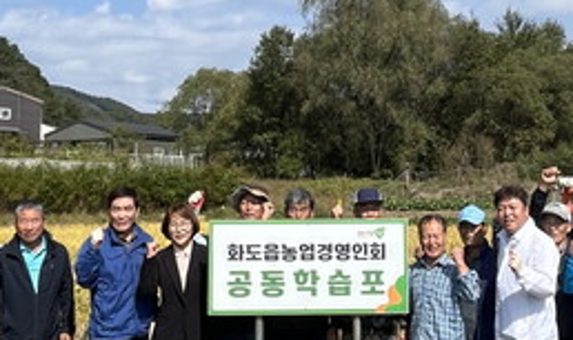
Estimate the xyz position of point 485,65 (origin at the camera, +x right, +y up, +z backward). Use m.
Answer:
(11.17, 5.85, -41.88)

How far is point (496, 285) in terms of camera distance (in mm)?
4720

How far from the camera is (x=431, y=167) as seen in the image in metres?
39.9

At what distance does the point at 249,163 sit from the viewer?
47.2 m

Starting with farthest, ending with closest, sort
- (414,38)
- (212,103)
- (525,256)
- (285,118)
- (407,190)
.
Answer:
(212,103), (285,118), (414,38), (407,190), (525,256)

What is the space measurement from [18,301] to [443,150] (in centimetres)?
3607

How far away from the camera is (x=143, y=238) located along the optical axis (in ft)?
17.6

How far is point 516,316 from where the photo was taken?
14.8 ft

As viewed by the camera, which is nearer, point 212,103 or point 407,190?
point 407,190

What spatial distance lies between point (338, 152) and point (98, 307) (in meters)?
36.1

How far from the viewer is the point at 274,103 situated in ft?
155

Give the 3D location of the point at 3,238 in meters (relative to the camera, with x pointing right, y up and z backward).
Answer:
(-5.16, -1.23, -14.58)

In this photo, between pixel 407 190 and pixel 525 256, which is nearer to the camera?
pixel 525 256

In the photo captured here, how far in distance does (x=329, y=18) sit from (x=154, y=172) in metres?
18.0

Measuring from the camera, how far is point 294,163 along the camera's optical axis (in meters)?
42.3

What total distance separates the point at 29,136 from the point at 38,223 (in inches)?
2736

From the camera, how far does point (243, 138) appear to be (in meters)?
48.0

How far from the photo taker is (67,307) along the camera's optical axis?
17.4 ft

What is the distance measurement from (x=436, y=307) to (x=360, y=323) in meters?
0.55

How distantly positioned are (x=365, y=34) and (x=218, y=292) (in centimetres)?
3459

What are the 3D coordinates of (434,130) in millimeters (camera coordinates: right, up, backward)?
(7937, 2155, -40409)

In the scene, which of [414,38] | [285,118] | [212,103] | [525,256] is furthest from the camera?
[212,103]

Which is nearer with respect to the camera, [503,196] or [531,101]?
[503,196]
